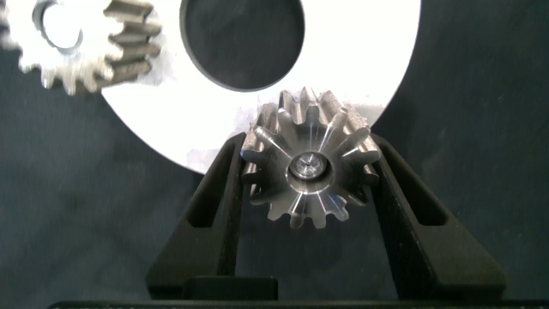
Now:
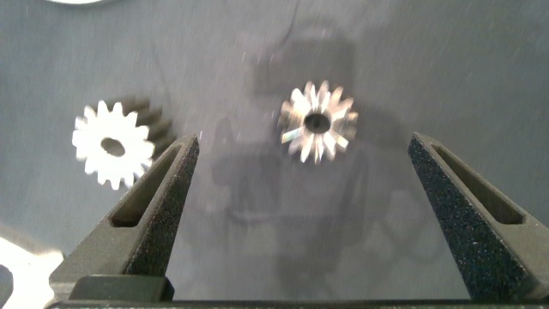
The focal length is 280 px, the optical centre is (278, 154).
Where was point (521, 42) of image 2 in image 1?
out of view
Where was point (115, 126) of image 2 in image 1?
out of view
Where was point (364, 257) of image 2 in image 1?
out of view
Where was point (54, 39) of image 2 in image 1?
[160, 192]
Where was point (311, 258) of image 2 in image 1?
out of view
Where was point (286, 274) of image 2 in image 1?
out of view
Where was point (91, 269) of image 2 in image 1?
on the gripper
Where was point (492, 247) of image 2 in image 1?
on the gripper
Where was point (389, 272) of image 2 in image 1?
out of view
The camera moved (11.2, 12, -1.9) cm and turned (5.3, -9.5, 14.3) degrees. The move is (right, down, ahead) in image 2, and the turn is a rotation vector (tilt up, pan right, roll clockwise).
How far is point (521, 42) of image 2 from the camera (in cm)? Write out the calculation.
In image 1: out of view, so can't triangulate
Estimated depth ≈ 14.9 cm
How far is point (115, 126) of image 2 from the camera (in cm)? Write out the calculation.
In image 1: out of view, so can't triangulate
Estimated depth ≈ 15.6 cm
